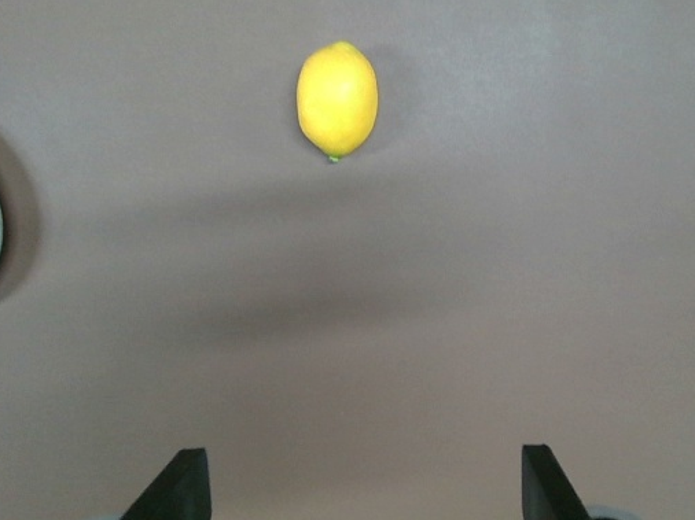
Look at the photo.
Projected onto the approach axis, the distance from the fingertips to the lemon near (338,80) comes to 0.25 m.
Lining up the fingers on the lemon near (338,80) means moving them 0.03 m to the left and 0.17 m up.
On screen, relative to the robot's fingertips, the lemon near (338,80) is higher.
